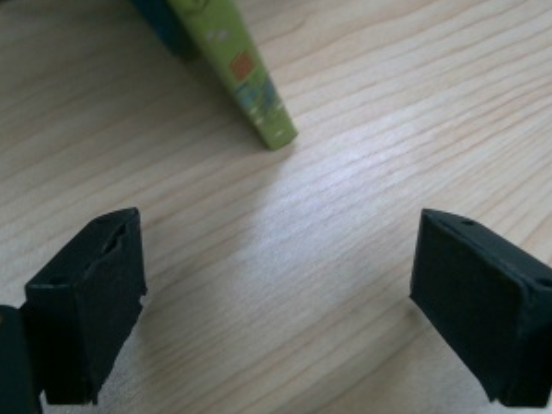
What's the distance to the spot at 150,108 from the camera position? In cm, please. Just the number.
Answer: 14.1
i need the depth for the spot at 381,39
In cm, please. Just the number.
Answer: 16.5
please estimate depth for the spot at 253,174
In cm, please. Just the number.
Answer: 12.8
